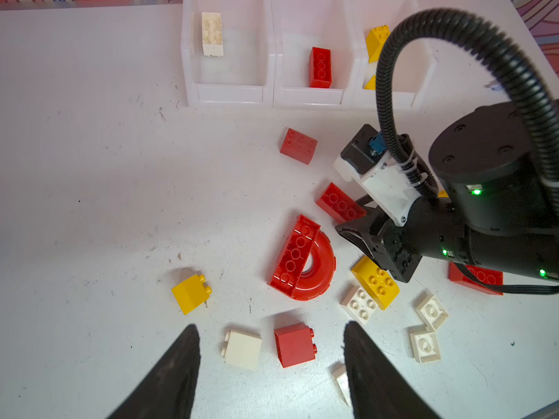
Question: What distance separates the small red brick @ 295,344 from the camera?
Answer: 268 mm

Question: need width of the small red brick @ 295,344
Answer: 41 mm

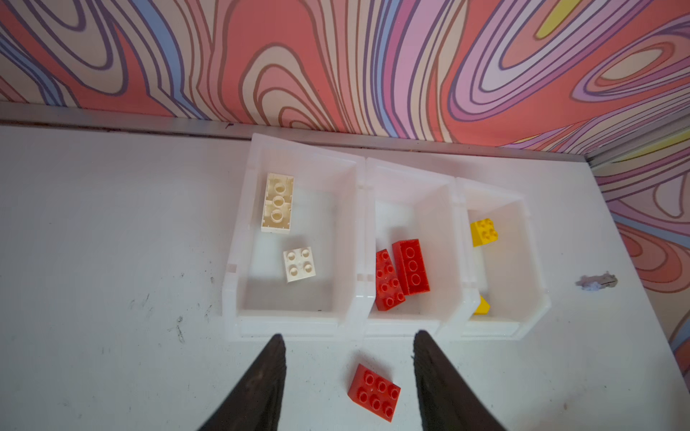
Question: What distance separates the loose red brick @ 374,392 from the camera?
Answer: 257 mm

